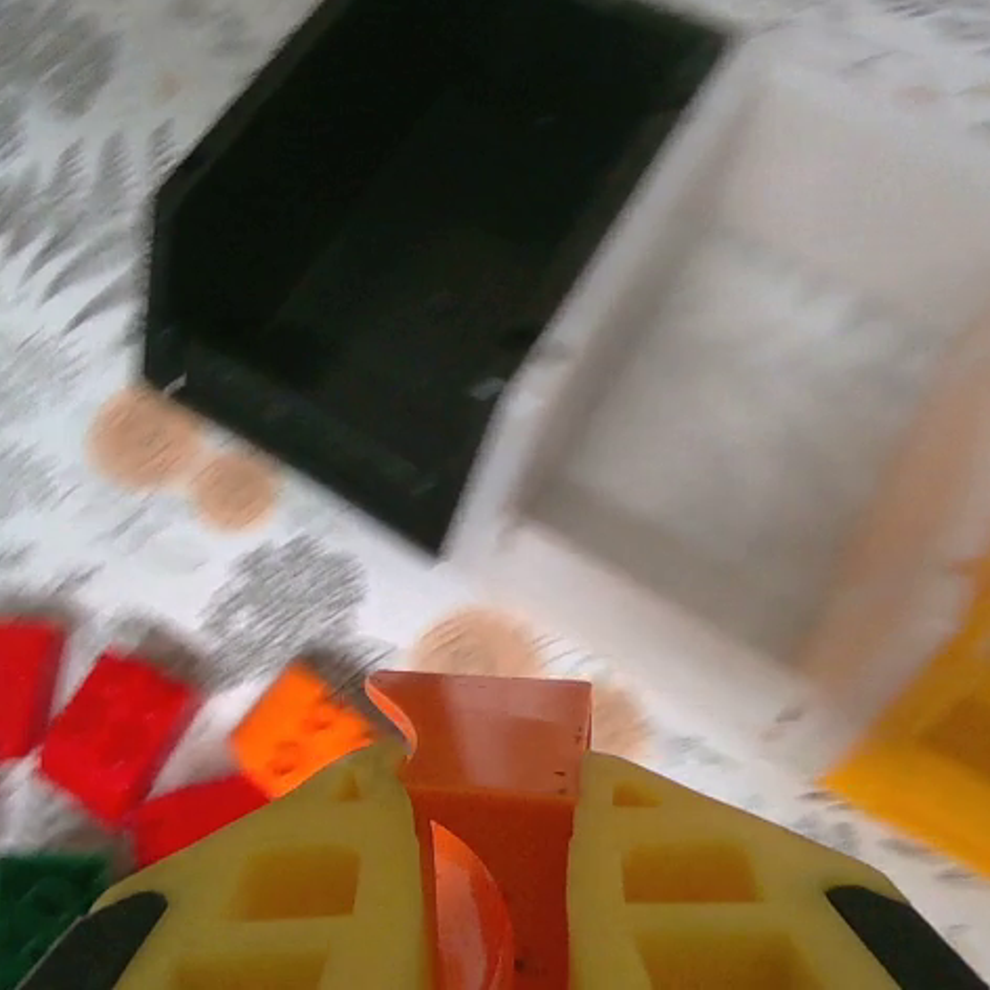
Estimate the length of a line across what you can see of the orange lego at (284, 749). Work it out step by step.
Actual span ≈ 3.3 cm
Edges: (254, 780), (335, 699)
Apparent span = √((335 − 254)² + (780 − 699)²) = 115 px
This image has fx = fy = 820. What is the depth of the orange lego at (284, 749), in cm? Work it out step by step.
Distance from the camera = focal length × actual span / apparent span = 820 × 3.3 / 115 = 23.5 cm
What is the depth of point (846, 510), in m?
0.278
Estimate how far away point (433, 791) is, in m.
0.080
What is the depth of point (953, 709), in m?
0.255
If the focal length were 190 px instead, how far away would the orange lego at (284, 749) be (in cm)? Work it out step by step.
Distance from the camera = focal length × actual span / apparent span = 190 × 3.3 / 115 = 5.5 cm
